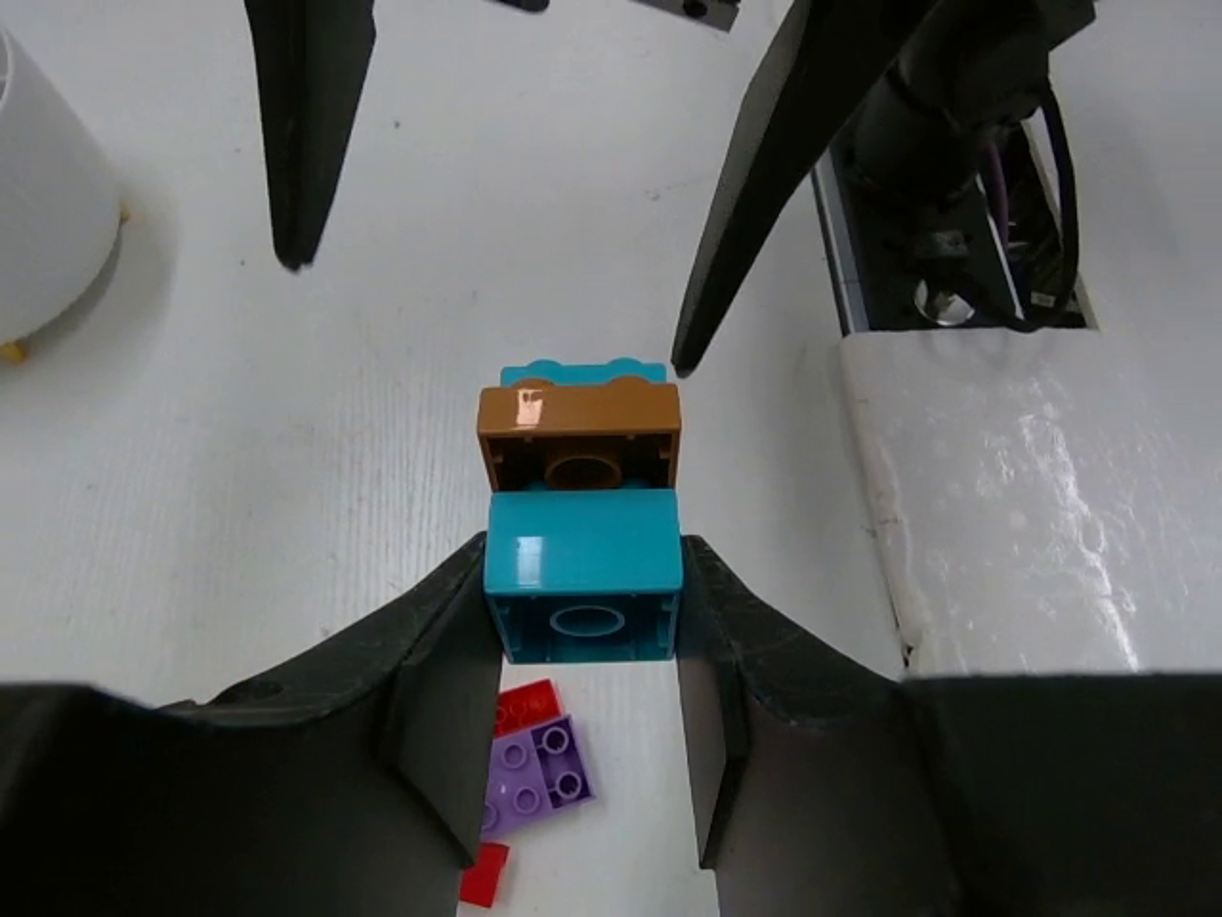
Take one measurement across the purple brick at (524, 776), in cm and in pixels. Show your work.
True span ≈ 3.1 cm
Opposite edges: (510, 733), (539, 819)
Span in pixels = sqrt((539 - 510)^2 + (819 - 733)^2) = 91 px
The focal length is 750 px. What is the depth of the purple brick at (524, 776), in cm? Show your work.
Depth = focal length * true span / span in pixels = 750 * 3.1 / 91 = 25.5 cm
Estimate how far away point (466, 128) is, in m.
0.41
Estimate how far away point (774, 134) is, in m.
0.14
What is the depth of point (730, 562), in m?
0.32
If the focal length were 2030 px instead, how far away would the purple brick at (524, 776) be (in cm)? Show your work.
Depth = focal length * true span / span in pixels = 2030 * 3.1 / 91 = 69.2 cm
